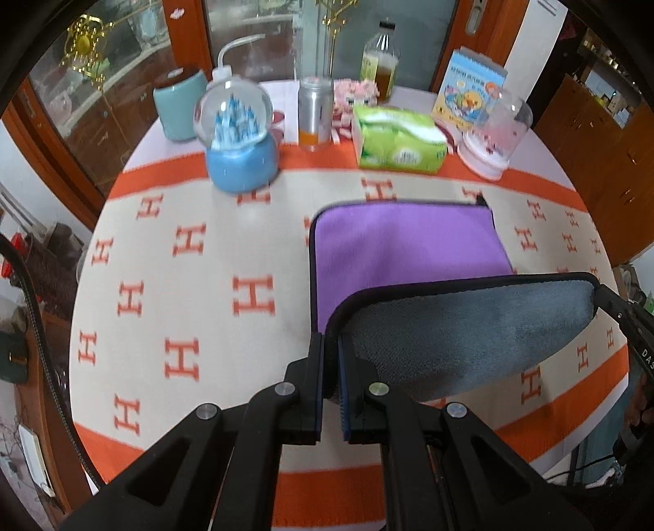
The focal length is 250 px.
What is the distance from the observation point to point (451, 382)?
14.2cm

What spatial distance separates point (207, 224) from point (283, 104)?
0.329m

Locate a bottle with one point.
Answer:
[380,61]

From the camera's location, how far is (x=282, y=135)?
383mm

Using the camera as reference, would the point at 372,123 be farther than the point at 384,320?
Yes

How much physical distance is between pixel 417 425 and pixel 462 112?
611 mm

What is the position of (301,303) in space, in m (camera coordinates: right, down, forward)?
(-0.026, 0.029, 0.269)

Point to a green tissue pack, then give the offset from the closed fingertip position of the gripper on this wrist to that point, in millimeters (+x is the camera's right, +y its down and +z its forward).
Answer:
(398, 140), offset (103, -226, 177)

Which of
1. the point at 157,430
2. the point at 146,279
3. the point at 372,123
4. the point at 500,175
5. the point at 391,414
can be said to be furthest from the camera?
the point at 500,175

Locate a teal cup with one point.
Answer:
(180,104)

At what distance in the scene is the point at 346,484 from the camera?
193mm

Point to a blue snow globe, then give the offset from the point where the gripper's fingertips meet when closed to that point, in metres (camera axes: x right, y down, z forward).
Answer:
[239,143], offset (-0.104, -0.196, 0.132)

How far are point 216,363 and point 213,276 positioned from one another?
0.331ft

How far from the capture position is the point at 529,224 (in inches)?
13.58

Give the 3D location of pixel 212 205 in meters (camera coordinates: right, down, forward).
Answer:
(-0.156, -0.098, 0.315)

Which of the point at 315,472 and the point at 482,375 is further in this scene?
the point at 315,472

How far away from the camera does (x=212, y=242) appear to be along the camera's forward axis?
0.293 meters

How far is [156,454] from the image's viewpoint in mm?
44

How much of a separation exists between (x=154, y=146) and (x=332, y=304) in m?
0.476

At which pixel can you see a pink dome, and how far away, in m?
(491,134), 0.310 m

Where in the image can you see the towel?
[409, 244]

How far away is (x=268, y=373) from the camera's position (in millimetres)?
238

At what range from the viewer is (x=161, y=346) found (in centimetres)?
23.7
